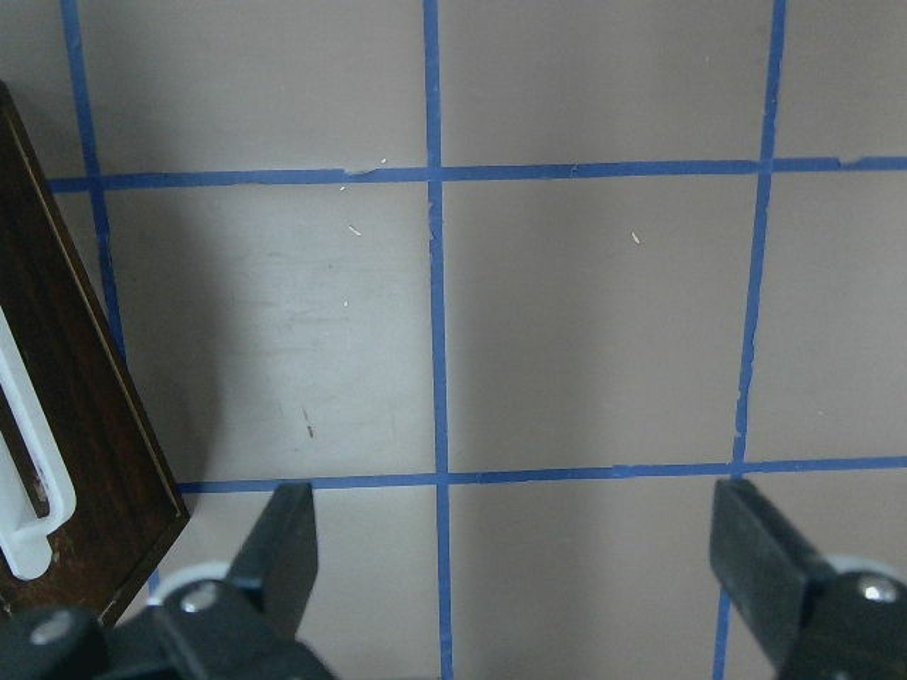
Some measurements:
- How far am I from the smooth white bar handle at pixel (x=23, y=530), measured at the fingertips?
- 29.9 cm.
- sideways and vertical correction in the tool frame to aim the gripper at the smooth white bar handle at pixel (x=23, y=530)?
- Left 23.9 cm, down 9.4 cm.
